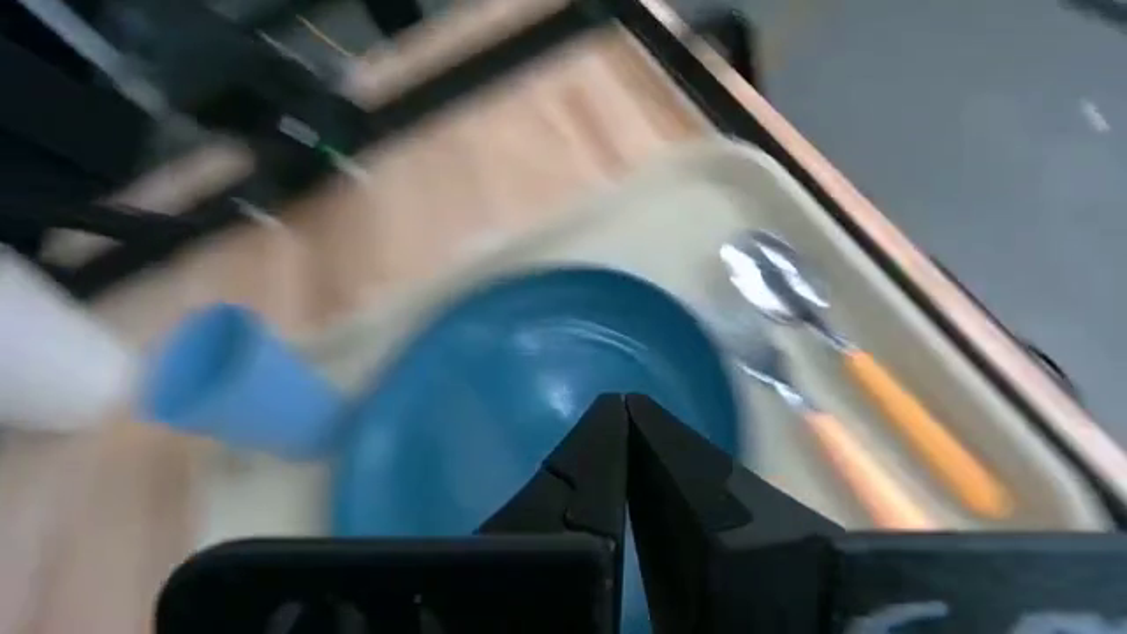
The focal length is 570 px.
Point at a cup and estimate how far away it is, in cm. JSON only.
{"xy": [233, 388], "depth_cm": 31.7}
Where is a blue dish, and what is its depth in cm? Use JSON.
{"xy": [560, 335], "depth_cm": 37.1}
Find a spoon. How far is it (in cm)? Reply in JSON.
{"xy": [761, 258], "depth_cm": 36.8}
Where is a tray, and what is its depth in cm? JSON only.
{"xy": [652, 226], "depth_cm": 41.4}
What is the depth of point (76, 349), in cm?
48.2
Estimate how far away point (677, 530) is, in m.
0.070
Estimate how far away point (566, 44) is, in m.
0.578
